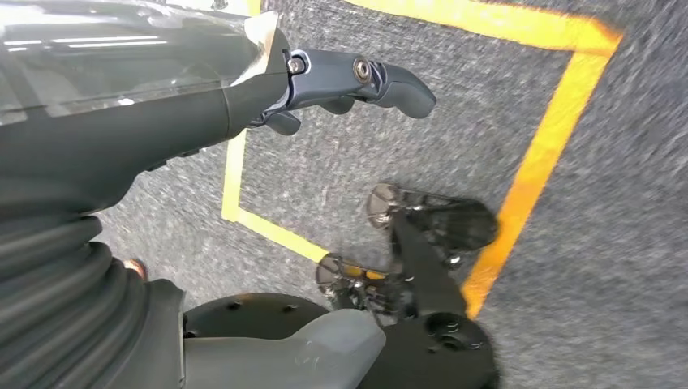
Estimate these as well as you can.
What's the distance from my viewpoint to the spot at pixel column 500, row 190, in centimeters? ~59.8 centimeters
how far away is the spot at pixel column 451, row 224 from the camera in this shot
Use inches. ~23.6 inches
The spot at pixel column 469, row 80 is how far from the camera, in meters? ~0.562 meters
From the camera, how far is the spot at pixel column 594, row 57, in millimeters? ~494 millimeters
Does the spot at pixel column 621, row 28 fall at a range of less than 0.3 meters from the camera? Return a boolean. false
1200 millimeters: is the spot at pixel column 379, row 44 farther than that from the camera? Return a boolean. false
